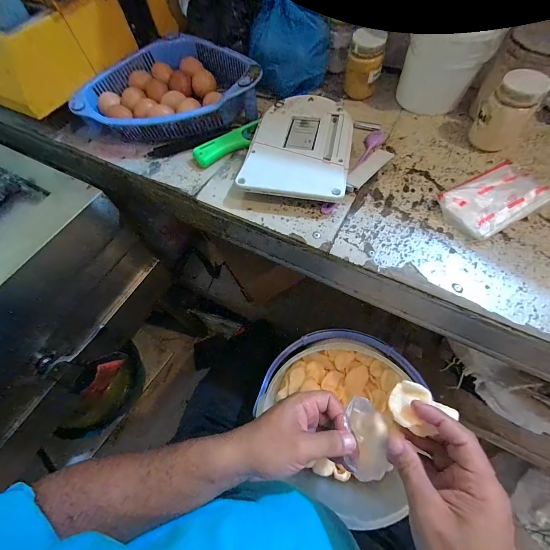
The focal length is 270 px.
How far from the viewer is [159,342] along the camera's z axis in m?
1.036

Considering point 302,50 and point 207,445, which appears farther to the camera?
point 302,50

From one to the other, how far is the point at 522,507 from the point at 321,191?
2.986 ft

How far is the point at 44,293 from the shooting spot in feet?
1.417

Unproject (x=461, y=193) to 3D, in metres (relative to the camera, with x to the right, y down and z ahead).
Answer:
(0.235, -0.103, 0.337)

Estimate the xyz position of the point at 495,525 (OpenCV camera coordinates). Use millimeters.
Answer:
(161, 184, 196)

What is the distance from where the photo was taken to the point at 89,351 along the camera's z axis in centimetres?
55.3

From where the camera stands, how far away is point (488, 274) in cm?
31.0

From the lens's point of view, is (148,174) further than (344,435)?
Yes

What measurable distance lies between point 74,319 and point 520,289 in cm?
68.7

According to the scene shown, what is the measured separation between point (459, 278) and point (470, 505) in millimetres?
214

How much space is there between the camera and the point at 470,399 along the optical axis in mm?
601

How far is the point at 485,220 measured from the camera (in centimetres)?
32.5

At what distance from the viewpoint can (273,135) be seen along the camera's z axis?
407 mm

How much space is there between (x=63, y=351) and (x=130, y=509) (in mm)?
369

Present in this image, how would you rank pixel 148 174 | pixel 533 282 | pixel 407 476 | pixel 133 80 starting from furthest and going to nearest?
pixel 133 80 > pixel 148 174 > pixel 533 282 > pixel 407 476

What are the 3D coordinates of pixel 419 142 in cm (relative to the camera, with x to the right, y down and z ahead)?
(22.9, -21.0, 42.4)

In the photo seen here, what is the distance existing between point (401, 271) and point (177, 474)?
0.325 meters

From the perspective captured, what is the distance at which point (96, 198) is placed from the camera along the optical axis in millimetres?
430

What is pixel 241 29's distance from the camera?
1.534ft

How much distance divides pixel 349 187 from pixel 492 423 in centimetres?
63.1

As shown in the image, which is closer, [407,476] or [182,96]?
[407,476]

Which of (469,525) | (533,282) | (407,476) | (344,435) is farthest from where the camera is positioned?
(533,282)
